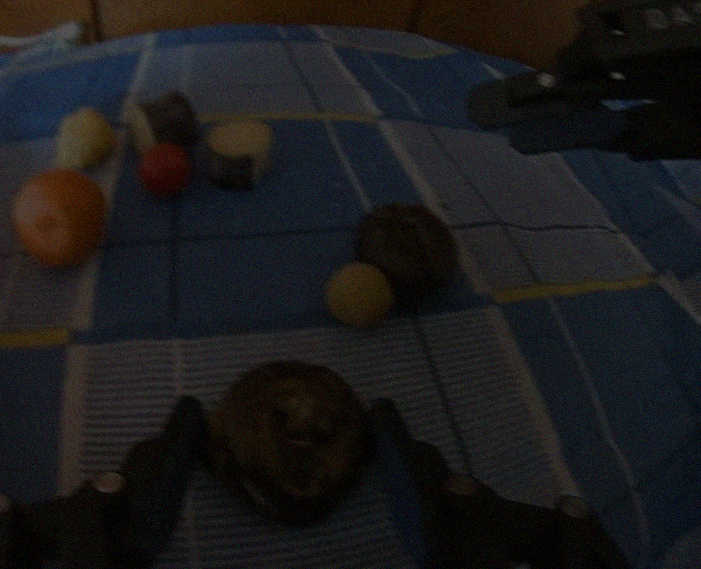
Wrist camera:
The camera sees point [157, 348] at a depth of 13 cm.
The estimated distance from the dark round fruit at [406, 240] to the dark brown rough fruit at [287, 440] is 9 cm.
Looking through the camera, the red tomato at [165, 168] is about 17 cm away.
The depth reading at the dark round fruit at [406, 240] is 16 cm.
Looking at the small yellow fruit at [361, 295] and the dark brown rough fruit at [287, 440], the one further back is the small yellow fruit.
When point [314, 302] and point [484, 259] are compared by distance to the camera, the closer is point [314, 302].
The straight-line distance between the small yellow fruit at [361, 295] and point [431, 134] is 18 cm.
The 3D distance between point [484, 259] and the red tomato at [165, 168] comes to 16 cm.
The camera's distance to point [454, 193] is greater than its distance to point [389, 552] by 13 cm.
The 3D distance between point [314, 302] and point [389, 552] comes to 10 cm.
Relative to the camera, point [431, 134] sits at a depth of 27 cm.
